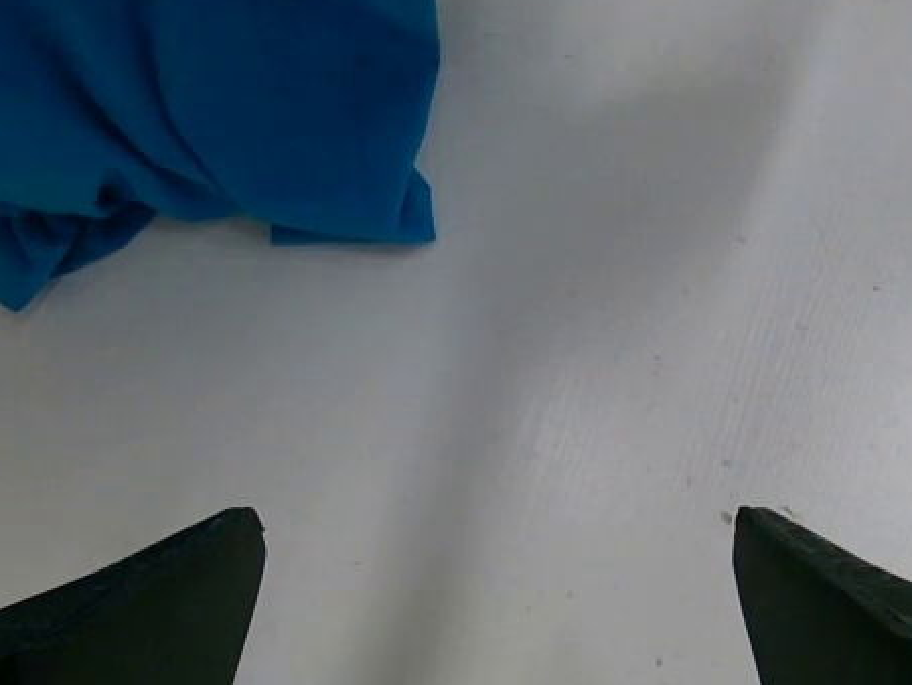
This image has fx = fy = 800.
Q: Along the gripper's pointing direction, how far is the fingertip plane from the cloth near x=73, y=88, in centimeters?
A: Around 22.1 centimeters.
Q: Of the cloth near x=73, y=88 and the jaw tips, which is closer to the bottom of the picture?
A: The jaw tips.
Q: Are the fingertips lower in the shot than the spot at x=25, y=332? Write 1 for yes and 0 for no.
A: 1.
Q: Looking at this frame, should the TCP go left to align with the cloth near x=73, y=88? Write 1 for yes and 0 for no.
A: 1
